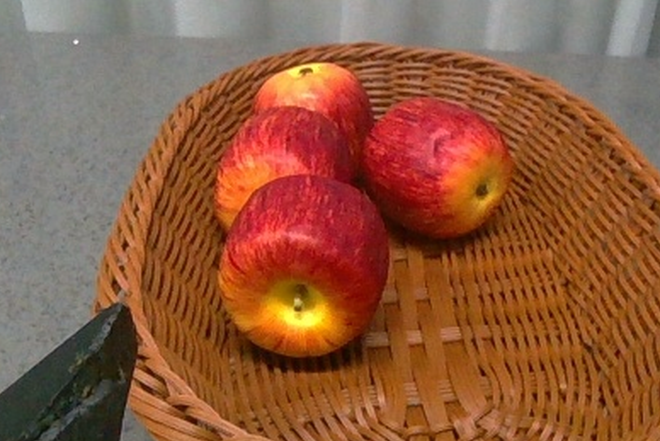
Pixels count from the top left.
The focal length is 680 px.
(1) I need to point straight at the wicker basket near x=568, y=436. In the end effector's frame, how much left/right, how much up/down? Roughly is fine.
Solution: right by 7 cm; down by 14 cm
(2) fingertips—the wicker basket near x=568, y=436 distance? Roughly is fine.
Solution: 18 cm
